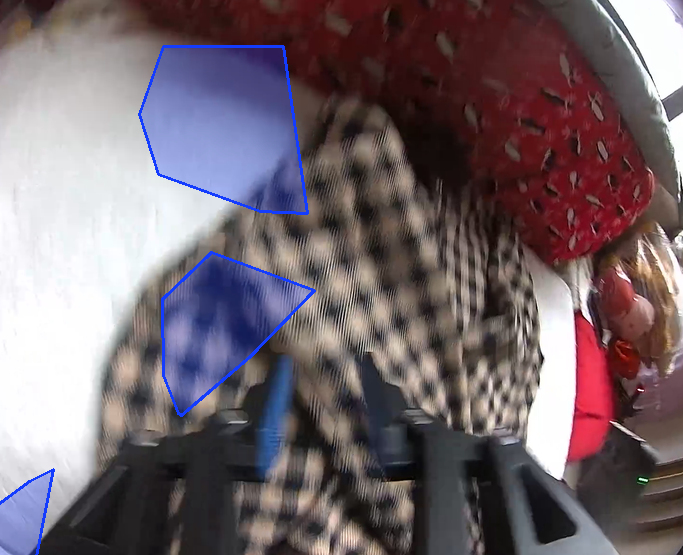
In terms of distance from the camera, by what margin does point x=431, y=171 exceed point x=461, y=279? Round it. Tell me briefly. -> Relative to the camera, point x=431, y=171 is deeper than point x=461, y=279 by 0.05 metres.
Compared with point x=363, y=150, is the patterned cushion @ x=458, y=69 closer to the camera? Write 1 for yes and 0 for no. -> 0
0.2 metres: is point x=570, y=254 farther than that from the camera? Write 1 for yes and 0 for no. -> 1
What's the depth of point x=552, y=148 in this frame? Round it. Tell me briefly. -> Along the camera's viewing axis, point x=552, y=148 is 0.33 metres out.
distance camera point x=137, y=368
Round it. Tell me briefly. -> From where the picture was taken, point x=137, y=368 is about 0.14 metres away.
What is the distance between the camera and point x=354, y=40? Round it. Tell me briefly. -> The distance from the camera to point x=354, y=40 is 0.29 metres.
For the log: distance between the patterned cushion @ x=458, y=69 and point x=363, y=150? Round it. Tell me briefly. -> A straight line from the patterned cushion @ x=458, y=69 to point x=363, y=150 would be 0.24 metres long.
